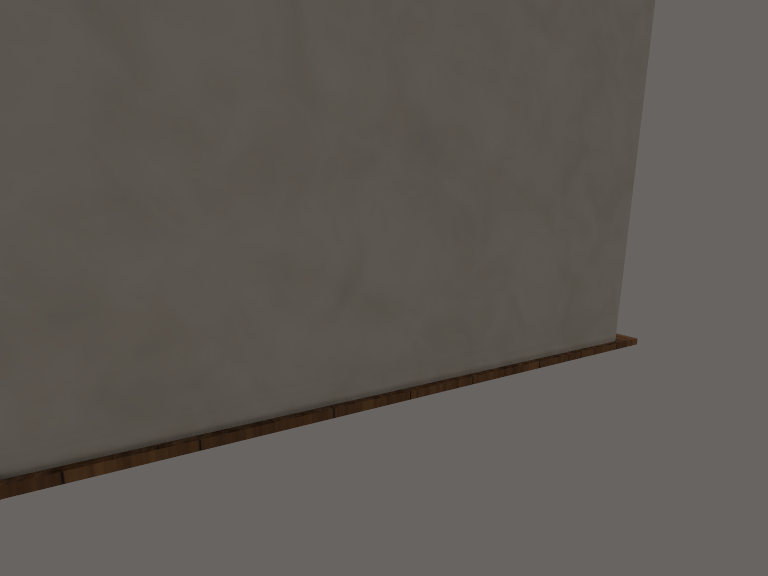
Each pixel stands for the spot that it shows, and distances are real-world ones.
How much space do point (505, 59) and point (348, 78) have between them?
39.04 inches

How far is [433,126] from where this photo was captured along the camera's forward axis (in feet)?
6.58

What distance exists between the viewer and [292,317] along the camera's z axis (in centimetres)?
178.6

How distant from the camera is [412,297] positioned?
82.67 inches

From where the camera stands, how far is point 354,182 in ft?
6.03

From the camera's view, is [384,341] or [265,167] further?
[384,341]

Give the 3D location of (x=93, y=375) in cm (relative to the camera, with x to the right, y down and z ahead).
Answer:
(-107.2, 32.3, 144.2)

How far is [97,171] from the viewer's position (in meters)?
1.36

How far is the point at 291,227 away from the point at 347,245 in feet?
0.93

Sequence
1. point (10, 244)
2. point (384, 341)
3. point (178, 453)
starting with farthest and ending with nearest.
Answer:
point (384, 341) → point (178, 453) → point (10, 244)

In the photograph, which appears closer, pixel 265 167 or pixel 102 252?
pixel 102 252

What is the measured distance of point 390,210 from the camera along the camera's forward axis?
195.4 centimetres

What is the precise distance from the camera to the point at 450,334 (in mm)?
2273

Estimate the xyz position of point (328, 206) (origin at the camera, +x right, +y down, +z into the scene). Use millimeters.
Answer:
(-254, -374, 1791)

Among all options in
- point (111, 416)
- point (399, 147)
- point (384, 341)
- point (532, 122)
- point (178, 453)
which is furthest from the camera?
point (532, 122)

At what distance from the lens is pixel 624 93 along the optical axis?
2.73m

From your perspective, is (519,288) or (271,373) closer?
(271,373)

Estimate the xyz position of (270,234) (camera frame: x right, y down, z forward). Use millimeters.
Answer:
(-489, -230, 1681)

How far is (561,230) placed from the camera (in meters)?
2.62

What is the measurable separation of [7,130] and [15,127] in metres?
0.02

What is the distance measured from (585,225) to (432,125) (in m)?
1.44

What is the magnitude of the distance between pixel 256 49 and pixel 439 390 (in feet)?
6.15

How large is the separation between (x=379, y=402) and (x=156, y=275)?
1.20 metres
